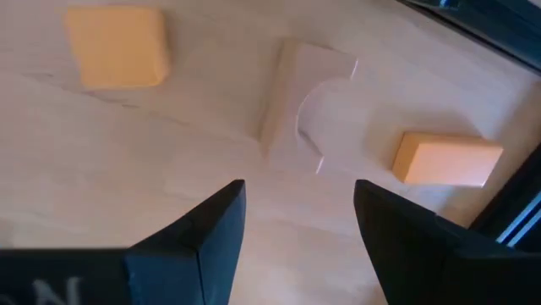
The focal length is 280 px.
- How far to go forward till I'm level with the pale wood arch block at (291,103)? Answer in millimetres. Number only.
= 48
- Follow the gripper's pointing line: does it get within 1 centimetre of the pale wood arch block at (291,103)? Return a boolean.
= false
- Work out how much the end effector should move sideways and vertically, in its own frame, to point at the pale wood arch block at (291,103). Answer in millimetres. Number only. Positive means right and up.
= [1, 28]
